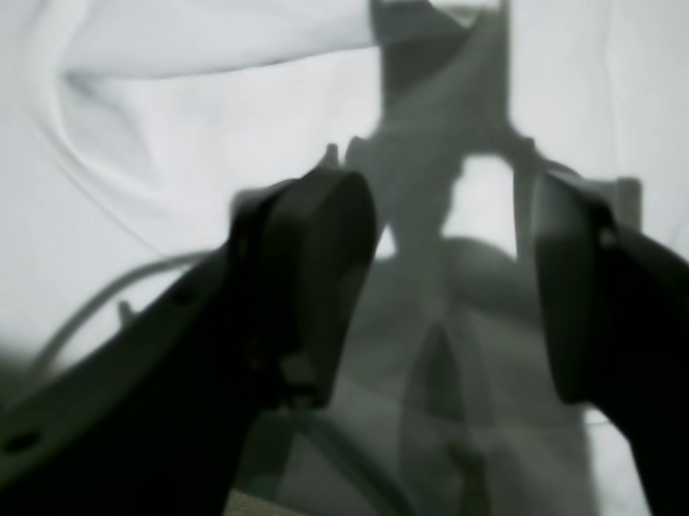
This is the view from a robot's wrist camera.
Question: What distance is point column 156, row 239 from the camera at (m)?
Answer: Close to 0.156 m.

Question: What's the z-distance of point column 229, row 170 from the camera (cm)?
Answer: Roughly 15.2 cm.

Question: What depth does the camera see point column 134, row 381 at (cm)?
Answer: Looks like 6.9 cm.

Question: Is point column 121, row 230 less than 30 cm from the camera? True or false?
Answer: true

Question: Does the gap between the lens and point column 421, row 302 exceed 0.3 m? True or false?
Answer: false

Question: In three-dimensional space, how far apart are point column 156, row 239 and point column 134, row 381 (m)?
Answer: Just about 0.093 m.

